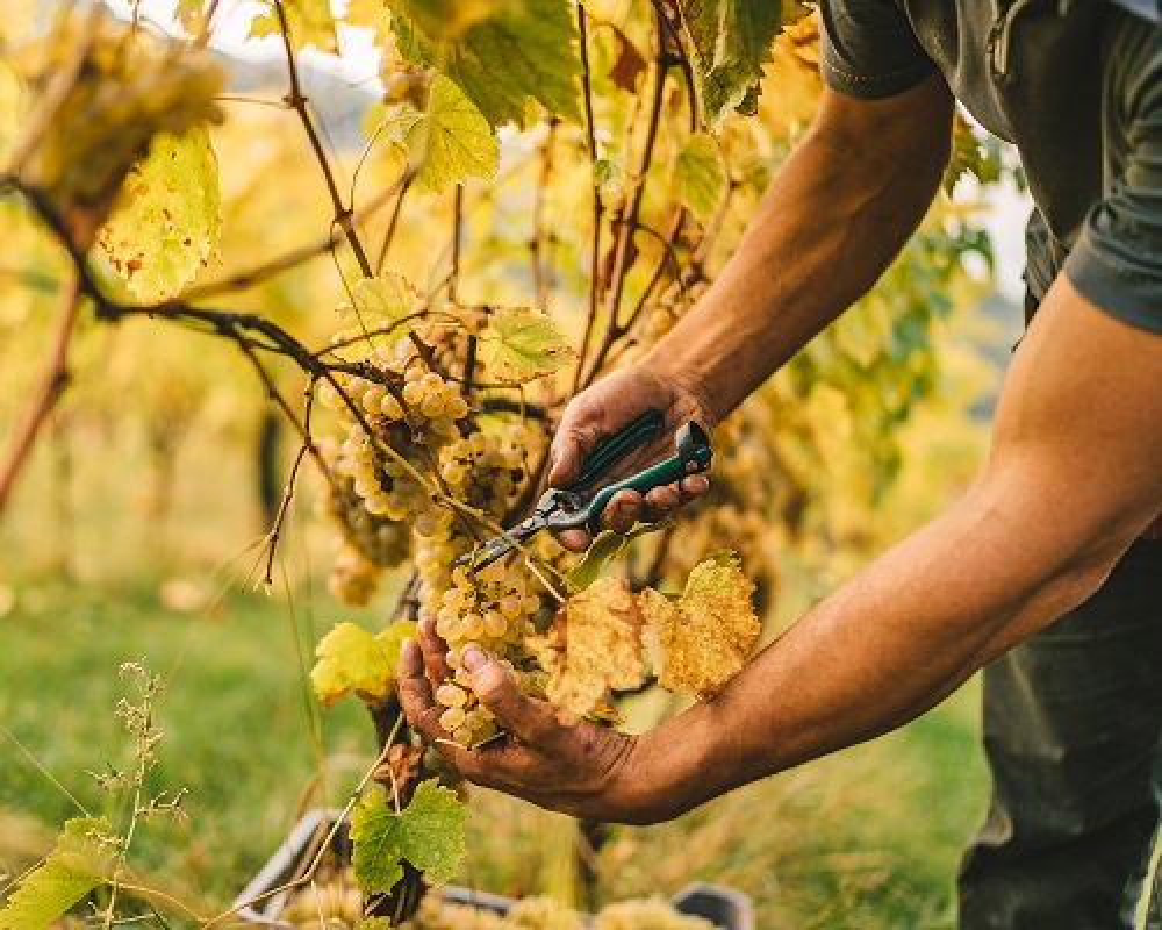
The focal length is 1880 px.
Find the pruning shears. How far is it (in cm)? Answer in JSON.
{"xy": [596, 470], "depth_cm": 120.9}
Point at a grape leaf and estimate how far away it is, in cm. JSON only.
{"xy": [166, 217], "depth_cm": 110.2}
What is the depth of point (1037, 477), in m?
0.961
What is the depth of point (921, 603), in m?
0.989
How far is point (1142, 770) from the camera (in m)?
1.543
